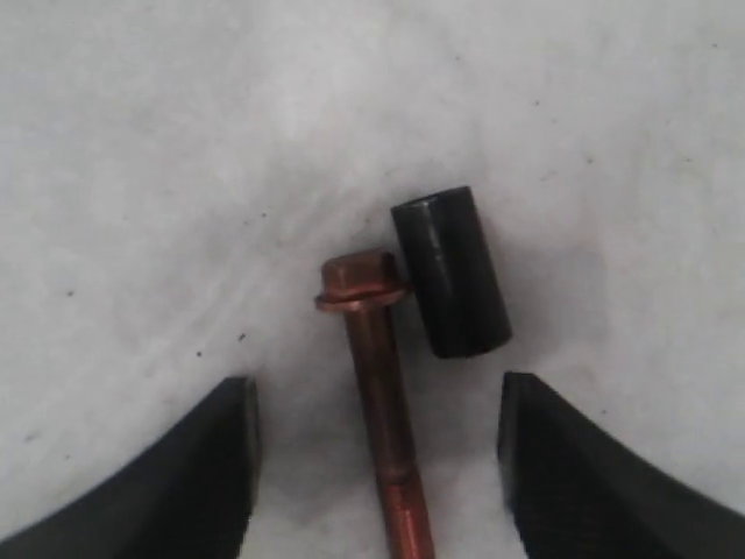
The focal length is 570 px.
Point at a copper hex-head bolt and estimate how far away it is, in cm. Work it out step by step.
Position in the image: (363, 284)
Endpoints: (357, 253), (383, 510)
Size in pixels = √((383 − 357)² + (510 − 253)²) = 258 px
Actual size ≈ 5.7 cm
Depth = focal length × actual size ÷ size in pixels = 570 × 5.7 ÷ 258 = 12.6 cm
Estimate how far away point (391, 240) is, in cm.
13.0
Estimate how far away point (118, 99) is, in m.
0.117
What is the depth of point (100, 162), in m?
0.116
